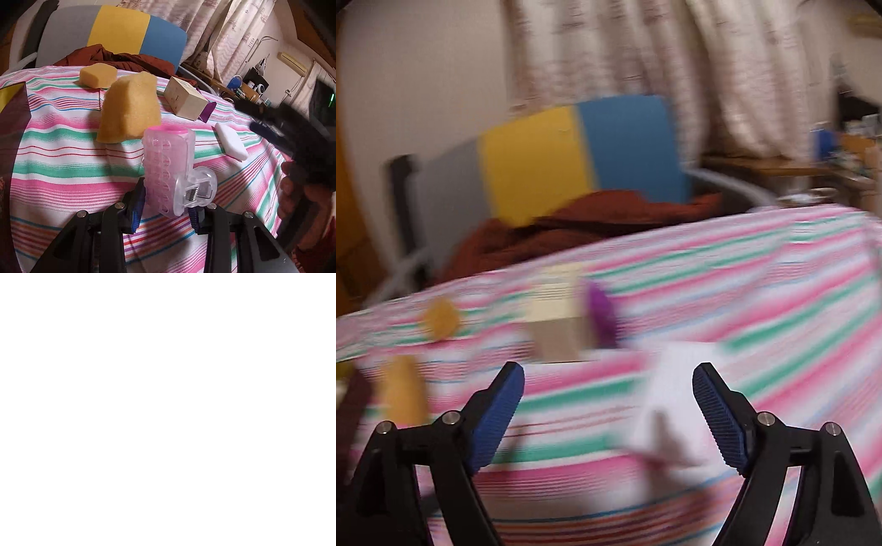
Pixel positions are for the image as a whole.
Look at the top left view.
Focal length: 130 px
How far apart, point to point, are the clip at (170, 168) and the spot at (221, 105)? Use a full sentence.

The straight-line distance between the clip at (170, 168) and the spot at (221, 105) is 50.5 cm.

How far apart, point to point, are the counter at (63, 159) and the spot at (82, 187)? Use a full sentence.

The straight-line distance between the counter at (63, 159) and the spot at (82, 187) is 3.5 cm.

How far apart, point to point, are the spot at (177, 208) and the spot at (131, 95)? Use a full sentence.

The straight-line distance between the spot at (177, 208) and the spot at (131, 95) is 9.3 cm.

